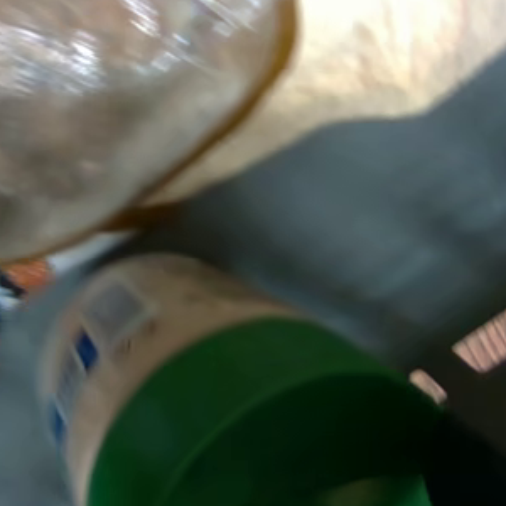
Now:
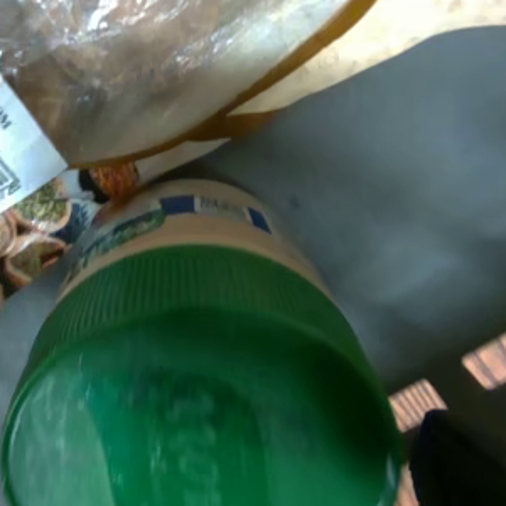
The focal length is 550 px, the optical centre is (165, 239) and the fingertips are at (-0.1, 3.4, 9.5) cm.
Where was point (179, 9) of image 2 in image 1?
[81, 122]
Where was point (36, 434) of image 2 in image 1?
out of view
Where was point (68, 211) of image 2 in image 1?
out of view
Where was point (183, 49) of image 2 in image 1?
[88, 156]
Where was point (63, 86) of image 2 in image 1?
out of view
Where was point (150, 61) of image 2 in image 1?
[58, 169]
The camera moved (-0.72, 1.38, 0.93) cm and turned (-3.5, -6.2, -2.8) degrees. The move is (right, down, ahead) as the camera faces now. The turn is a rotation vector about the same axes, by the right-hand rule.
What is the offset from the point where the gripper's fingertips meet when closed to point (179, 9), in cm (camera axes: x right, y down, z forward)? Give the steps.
In image 1: (81, 122)
Lens distortion: small
Corrected for the turn = (81, 122) rotated by (3.5, 6.2, 2.8) degrees = (147, 85)
Parallax in y = 85 - 9 = 76 px
Pixels from centre = 85 - 239 = -154 px
Depth = (focal length * move down - pixels from centre * move ahead) / parallax = (550 * 1.38 - (-154) * 0.93) / 76 = (759 - (-143.22)) / 76 = 902.22 / 76 = 11.9 cm
Right of the camera = (x - centre x) * depth / focal length = (179 - 165) * 11.9 / 550 = 0.3 cm
Down from the camera = (y - centre y) * depth / focal length = (9 - 239) * 11.9 / 550 = -5.0 cm
From the fingertips = (right, down, depth) - fingertips = (0.3, -5.0, 11.9) - (-0.1, 3.4, 9.5) = (0.4, -8.4, 2.4) cm
Between the fingers? no
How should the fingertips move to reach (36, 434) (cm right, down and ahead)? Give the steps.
In image 1: out of view, so can't triangulate
Depth by eye: about 8.3 cm
Right of the camera = (x - centre x) * depth / focal length = (36 - 165) * 8.3 / 550 = -1.9 cm
Down from the camera = (y - centre y) * depth / focal length = (434 - 239) * 8.3 / 550 = 2.9 cm
From the fingertips = (right, down, depth) - fingertips = (-1.9, 2.9, 8.3) - (-0.1, 3.4, 9.5) = (-1.8, -0.5, -1.2) cm
Between the fingers? yes
